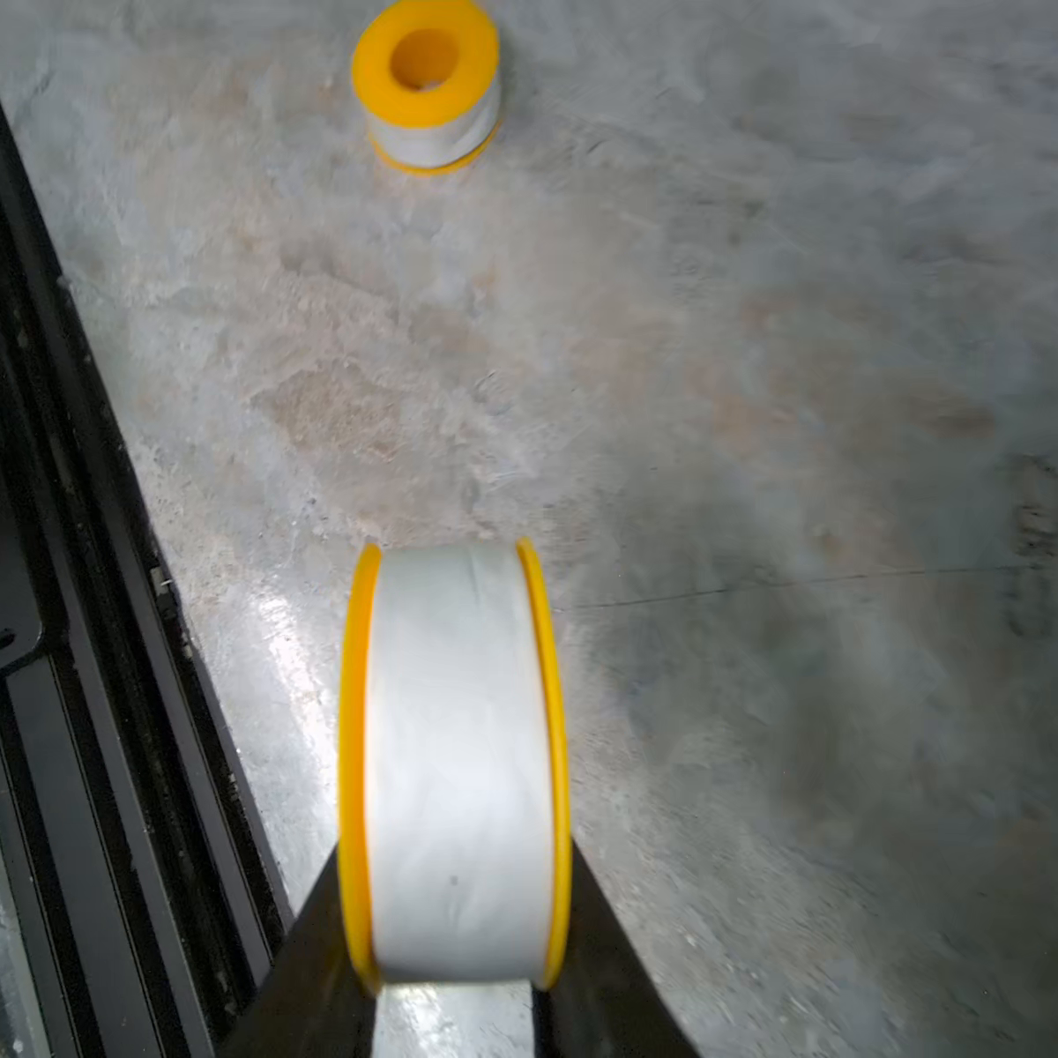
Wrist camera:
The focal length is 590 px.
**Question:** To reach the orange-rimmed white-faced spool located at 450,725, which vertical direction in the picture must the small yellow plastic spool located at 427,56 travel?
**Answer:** Down

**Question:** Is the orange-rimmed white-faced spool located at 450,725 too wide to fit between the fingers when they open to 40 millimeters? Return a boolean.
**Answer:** False

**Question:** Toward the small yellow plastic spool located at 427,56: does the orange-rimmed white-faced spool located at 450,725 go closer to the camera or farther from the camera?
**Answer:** Farther

